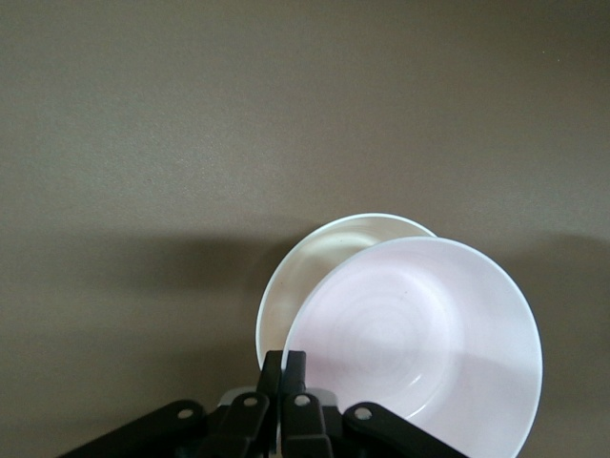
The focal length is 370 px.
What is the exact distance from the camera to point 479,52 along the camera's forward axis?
0.250m

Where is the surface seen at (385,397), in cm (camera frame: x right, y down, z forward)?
(4.1, 8.7, 19.5)

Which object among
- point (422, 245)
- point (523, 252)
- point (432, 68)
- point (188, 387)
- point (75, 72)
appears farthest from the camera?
point (523, 252)

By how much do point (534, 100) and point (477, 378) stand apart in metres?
0.202

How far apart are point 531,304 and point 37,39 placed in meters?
0.350

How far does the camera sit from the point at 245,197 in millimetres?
217

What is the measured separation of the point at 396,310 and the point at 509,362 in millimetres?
56

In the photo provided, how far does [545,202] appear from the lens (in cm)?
27.1

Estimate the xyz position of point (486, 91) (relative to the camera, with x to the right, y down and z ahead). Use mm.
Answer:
(123, -98, 253)

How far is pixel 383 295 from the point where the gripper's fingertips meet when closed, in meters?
0.064

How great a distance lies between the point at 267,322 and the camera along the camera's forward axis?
8.71 inches

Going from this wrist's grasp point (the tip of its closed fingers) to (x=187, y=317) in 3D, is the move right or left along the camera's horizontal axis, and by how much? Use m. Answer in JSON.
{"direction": "left", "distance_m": 0.059}

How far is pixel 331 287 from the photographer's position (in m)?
0.185

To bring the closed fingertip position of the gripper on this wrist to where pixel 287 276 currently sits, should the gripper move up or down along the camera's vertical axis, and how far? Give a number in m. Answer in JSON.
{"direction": "up", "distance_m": 0.036}

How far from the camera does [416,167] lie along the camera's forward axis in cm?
24.3

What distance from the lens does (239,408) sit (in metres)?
0.113

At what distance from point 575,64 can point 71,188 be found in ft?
1.138

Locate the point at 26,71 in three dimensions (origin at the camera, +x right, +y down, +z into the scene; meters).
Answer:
(-0.143, -0.082, 0.186)

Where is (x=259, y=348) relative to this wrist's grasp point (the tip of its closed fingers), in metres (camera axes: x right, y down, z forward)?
(-0.018, 0.006, 0.054)

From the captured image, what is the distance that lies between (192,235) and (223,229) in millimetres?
18

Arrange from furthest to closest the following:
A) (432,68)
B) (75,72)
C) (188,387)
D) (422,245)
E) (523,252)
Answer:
(523,252), (432,68), (188,387), (75,72), (422,245)

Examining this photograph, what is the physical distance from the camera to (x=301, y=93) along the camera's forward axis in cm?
22.2

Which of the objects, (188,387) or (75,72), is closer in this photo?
(75,72)

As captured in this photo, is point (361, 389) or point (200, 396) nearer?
point (361, 389)

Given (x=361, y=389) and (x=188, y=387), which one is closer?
(x=361, y=389)

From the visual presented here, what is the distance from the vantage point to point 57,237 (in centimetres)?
19.4

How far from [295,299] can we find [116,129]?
0.140 m
